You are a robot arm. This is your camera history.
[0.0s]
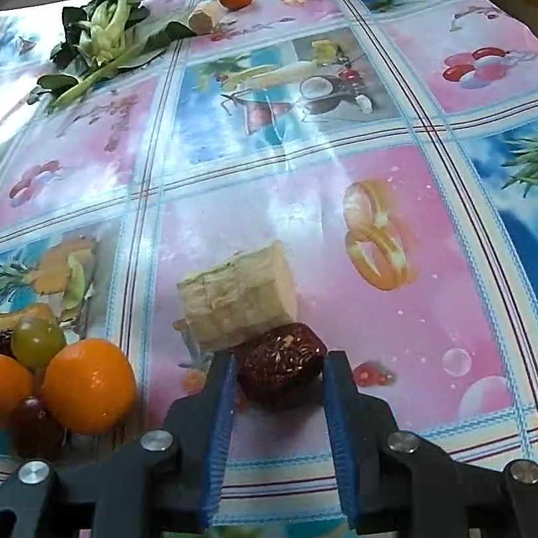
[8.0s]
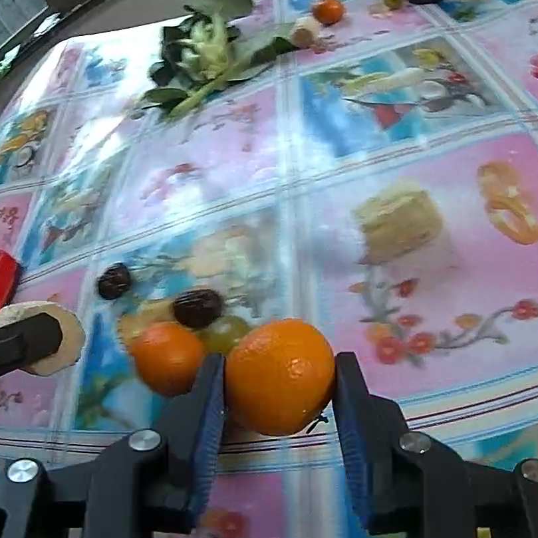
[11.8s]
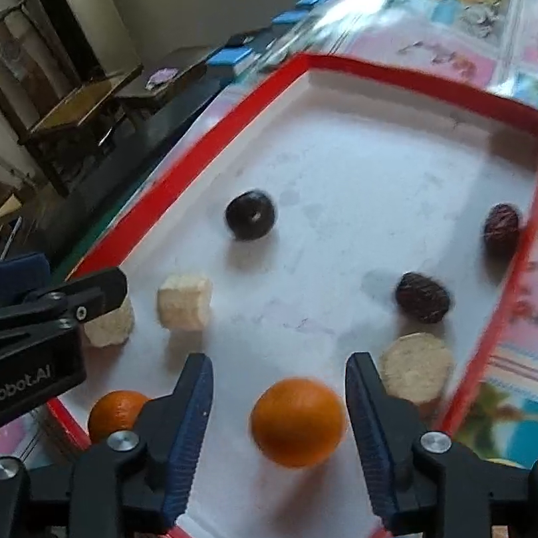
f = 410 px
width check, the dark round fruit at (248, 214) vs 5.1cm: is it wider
No
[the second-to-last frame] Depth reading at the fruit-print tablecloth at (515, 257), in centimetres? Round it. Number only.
16
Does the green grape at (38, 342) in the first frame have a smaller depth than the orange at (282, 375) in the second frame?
No
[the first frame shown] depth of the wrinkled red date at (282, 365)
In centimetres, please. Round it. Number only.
12
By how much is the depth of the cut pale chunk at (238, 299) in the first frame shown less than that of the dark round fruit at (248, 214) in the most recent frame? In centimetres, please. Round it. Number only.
9
